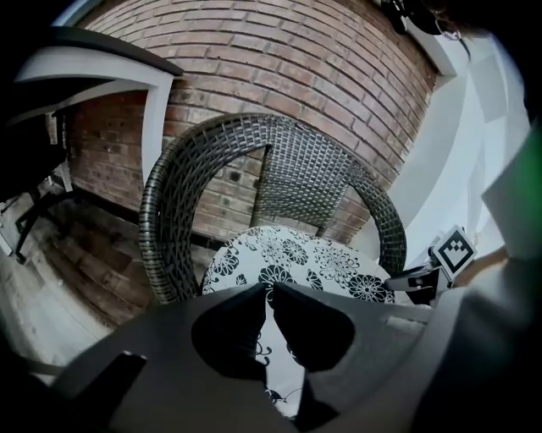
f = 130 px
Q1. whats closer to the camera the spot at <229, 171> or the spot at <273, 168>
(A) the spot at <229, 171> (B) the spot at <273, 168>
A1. B

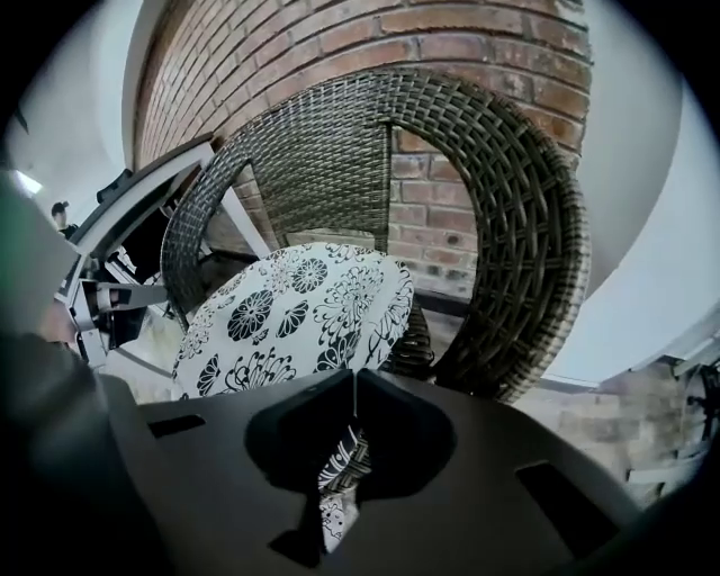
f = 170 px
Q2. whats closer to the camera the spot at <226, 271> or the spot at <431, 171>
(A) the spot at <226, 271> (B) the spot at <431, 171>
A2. B

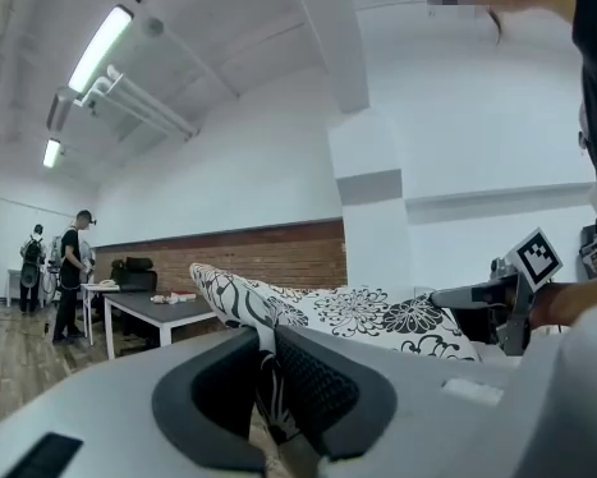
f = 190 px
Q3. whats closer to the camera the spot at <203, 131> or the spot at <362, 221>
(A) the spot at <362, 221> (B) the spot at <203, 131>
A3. A

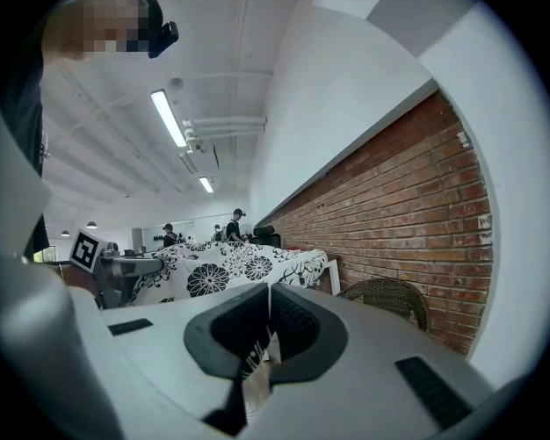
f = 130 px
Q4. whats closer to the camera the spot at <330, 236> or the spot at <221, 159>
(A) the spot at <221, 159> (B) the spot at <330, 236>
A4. B

